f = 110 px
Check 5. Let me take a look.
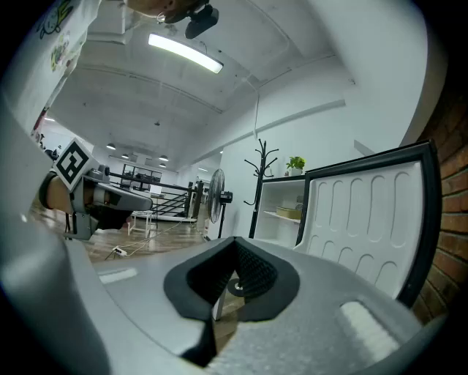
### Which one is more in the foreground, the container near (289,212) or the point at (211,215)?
the container near (289,212)

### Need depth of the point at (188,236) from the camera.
2.30 meters

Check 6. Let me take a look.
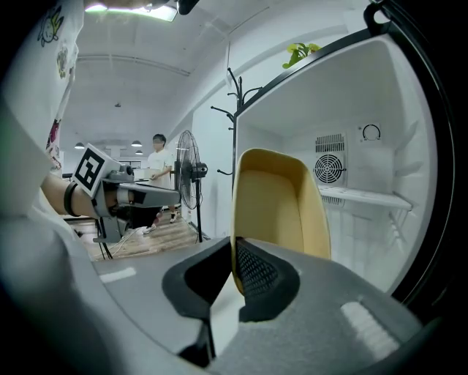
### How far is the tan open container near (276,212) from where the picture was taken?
0.15 meters

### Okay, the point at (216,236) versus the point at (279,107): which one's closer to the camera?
the point at (279,107)

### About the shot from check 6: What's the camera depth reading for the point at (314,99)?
0.17 meters

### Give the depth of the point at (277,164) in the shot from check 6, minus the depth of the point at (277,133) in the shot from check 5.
-1.18 meters

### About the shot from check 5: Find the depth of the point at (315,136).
0.92 meters

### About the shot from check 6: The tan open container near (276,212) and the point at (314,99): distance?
0.24 meters

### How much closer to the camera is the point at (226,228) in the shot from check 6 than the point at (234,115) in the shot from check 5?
1.13 meters

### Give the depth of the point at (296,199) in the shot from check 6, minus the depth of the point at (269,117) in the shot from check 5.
-1.26 meters

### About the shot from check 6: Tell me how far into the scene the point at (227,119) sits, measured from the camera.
1.08 meters

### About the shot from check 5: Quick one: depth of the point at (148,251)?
1.32 meters

